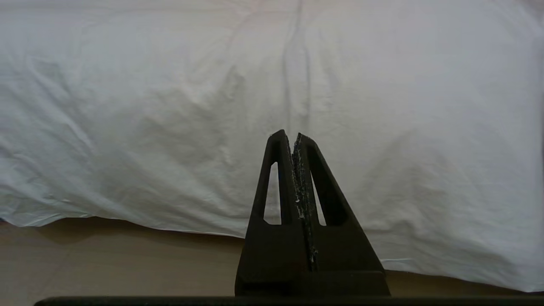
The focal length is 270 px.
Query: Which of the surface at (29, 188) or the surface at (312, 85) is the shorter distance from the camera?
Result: the surface at (312, 85)
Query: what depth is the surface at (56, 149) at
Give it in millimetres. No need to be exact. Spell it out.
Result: five hundred seventy-one millimetres
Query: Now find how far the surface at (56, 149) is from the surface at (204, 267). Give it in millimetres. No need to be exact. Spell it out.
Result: four hundred seventy-three millimetres
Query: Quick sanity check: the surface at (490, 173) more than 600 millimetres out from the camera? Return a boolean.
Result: false
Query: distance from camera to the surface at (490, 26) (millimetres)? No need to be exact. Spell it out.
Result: four hundred sixteen millimetres
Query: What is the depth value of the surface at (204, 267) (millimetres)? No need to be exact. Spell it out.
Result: seven hundred eighty-one millimetres
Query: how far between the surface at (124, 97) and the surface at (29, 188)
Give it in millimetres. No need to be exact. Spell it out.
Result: three hundred forty-five millimetres
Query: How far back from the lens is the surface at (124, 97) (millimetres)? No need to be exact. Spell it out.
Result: five hundred nineteen millimetres
